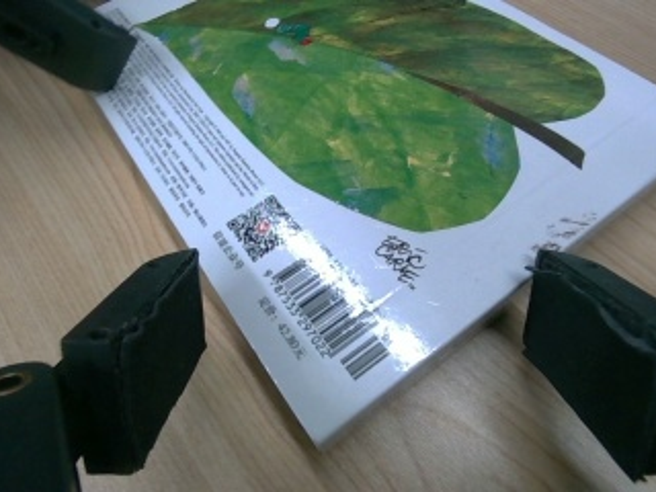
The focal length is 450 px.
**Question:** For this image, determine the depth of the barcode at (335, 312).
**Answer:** 3.6 in or so.

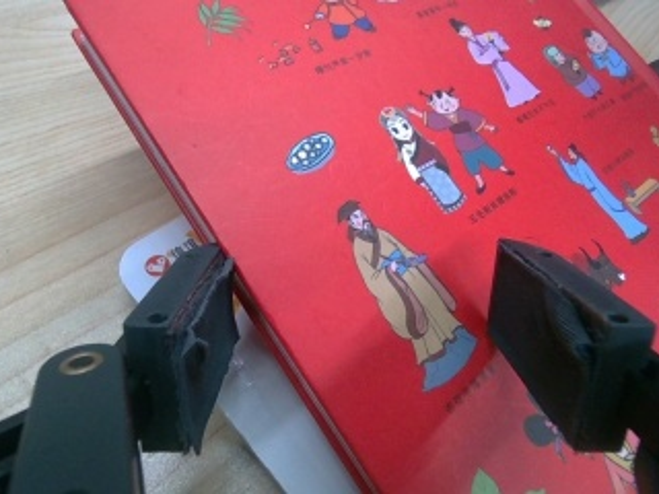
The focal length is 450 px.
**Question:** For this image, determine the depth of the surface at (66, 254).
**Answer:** 5.2 in or so.

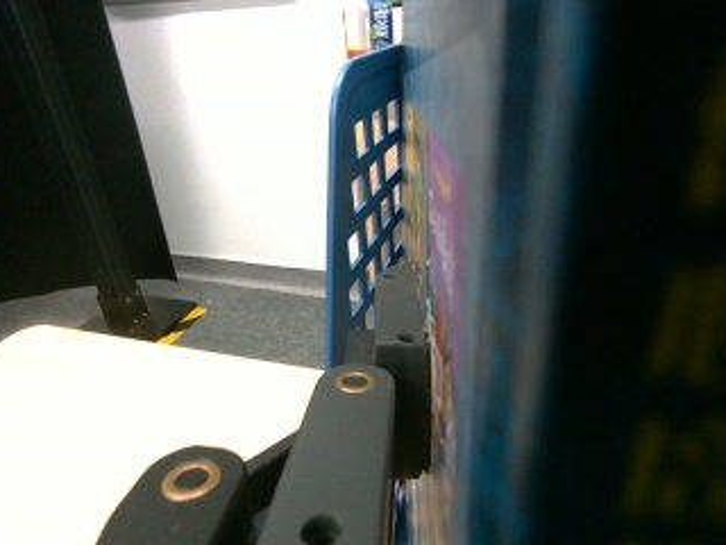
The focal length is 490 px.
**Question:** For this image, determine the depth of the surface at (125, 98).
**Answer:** 50.9 in or so.

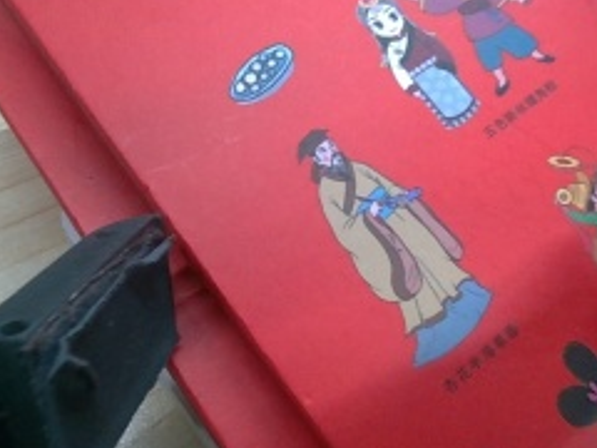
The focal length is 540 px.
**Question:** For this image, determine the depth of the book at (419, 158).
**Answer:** 4.0 in or so.

